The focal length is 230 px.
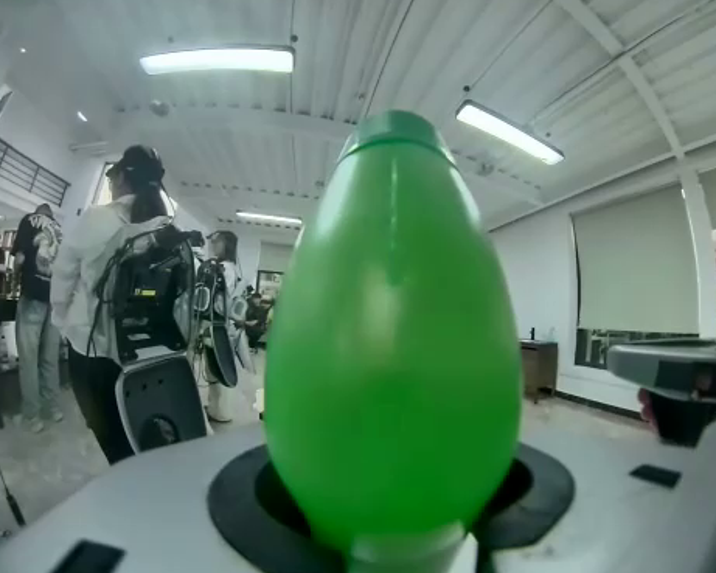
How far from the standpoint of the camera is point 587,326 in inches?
87.08

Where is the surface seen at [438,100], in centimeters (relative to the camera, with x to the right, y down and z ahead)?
(67.5, -168.6, 170.0)

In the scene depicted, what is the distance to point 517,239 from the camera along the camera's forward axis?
3422mm

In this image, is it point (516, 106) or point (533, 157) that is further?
point (533, 157)

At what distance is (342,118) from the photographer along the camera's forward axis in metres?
2.111

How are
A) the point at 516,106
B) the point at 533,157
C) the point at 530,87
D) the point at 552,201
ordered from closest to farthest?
the point at 530,87 < the point at 516,106 < the point at 533,157 < the point at 552,201

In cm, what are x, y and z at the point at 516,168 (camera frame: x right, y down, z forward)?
(195.8, -152.2, 238.0)

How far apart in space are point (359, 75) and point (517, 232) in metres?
3.428

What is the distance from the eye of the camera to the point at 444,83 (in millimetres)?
1500

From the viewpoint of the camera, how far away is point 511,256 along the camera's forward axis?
139.55 inches

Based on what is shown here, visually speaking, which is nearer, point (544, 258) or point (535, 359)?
point (535, 359)

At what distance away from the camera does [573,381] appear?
222.0 cm

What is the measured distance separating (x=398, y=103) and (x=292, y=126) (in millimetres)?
1044

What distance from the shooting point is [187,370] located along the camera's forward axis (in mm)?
798

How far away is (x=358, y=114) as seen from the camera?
202.6 cm

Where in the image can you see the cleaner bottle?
(393, 356)

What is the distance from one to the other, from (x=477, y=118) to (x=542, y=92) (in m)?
0.710

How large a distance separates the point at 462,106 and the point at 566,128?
1.277 m
